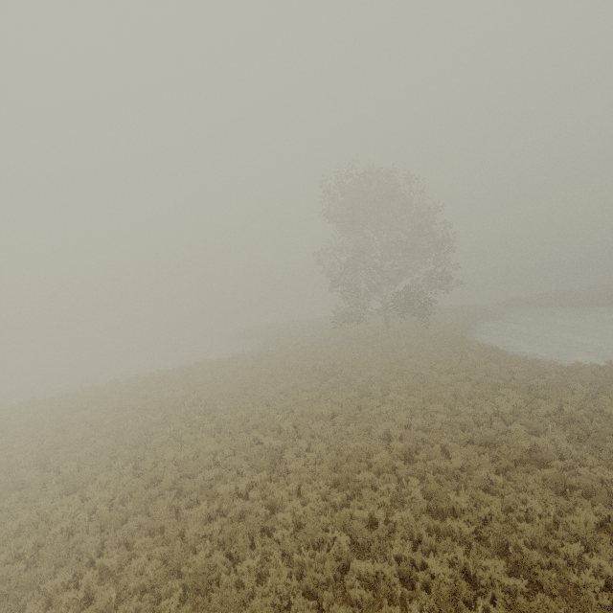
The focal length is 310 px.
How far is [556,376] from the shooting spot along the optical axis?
55.3 feet

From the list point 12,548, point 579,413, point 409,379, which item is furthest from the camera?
point 409,379

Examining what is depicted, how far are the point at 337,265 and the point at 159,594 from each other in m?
31.9

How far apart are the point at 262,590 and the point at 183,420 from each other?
11.3 meters

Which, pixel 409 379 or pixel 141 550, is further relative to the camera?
pixel 409 379

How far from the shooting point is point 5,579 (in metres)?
8.10

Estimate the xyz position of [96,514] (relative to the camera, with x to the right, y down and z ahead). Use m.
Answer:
(-6.64, 6.58, 9.68)

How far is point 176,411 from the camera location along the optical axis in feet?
59.0

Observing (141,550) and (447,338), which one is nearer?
(141,550)

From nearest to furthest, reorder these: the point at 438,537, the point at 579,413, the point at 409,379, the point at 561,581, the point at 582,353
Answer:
1. the point at 561,581
2. the point at 438,537
3. the point at 579,413
4. the point at 409,379
5. the point at 582,353

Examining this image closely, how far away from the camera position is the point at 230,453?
13.1m

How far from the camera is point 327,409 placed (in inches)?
634

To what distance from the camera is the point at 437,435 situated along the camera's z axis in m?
12.0

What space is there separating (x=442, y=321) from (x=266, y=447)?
1160 inches

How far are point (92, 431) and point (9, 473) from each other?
373cm

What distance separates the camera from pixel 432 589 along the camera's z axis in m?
6.63

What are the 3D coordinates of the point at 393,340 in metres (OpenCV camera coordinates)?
(8.28, 3.25, 29.27)

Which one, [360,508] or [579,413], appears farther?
[579,413]

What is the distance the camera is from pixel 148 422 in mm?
16094

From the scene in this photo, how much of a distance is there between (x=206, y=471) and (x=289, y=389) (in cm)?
804

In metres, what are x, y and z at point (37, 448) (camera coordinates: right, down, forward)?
(-12.87, 6.81, 14.68)
